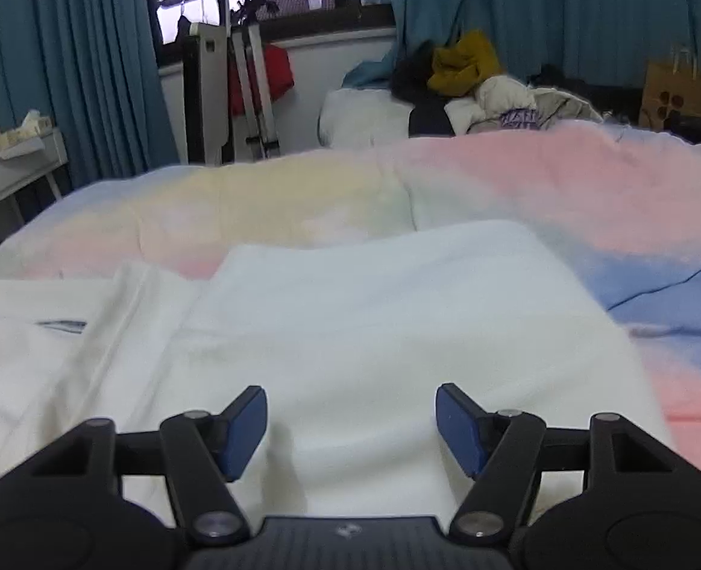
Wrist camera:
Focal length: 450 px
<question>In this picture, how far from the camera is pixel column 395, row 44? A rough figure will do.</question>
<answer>140 centimeters</answer>
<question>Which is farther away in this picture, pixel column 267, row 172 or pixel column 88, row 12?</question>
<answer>pixel column 88, row 12</answer>
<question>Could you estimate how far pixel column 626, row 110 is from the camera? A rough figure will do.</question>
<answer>133 centimeters</answer>
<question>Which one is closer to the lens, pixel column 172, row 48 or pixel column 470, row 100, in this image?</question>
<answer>pixel column 470, row 100</answer>
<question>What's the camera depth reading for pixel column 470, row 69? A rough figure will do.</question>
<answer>112 centimeters</answer>
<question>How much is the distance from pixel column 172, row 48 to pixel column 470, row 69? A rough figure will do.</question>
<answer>126 centimeters</answer>
